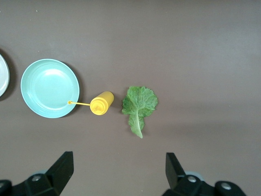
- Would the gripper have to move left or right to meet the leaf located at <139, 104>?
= right
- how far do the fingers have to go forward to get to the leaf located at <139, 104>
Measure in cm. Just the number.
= 36.7
